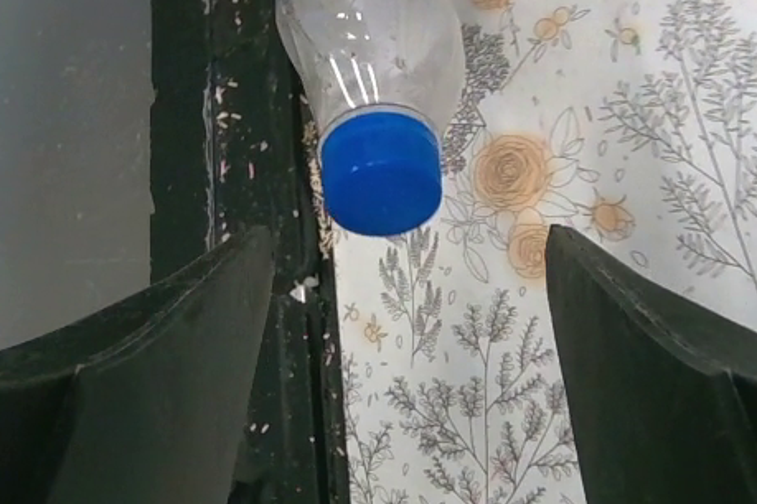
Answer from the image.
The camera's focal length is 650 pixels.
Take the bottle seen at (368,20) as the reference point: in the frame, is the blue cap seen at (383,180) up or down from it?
Down
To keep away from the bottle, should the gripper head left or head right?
Right
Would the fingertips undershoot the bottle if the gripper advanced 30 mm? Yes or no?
Yes
